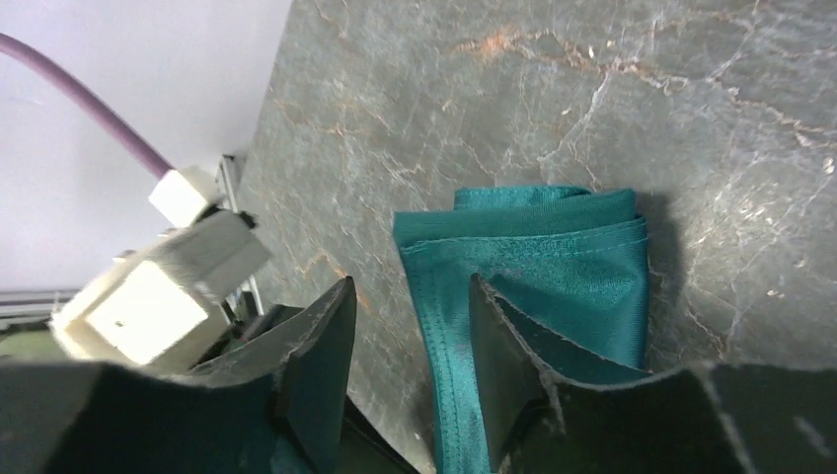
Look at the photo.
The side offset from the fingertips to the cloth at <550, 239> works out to 4.3 cm right.
